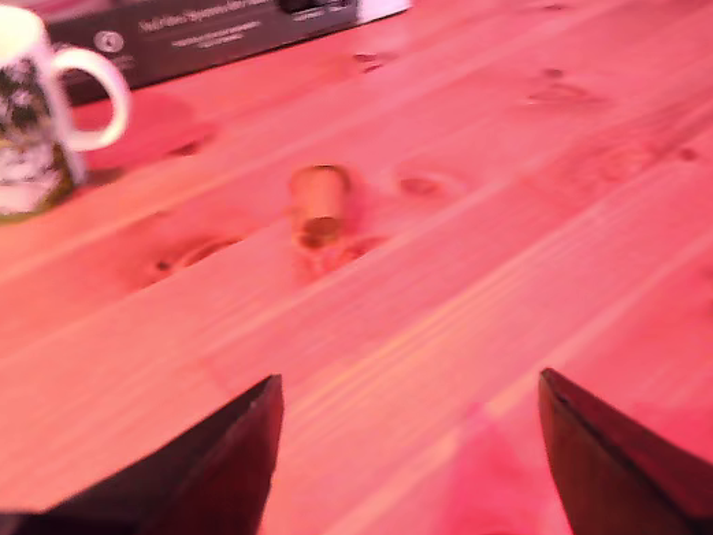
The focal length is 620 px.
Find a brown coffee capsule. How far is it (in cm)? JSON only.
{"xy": [320, 201], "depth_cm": 31.6}
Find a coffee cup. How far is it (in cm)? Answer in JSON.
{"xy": [3, 112], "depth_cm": 27.2}
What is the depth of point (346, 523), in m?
0.198
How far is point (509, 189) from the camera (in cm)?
32.1
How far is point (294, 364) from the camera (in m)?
0.243
